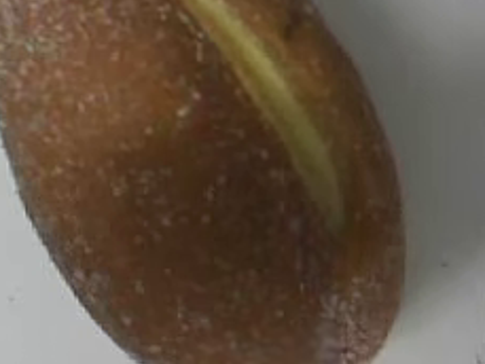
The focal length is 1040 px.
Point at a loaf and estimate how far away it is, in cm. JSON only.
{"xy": [191, 125], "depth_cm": 16.3}
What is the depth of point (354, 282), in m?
0.17
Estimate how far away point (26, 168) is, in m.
0.17
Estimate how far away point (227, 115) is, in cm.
16.4
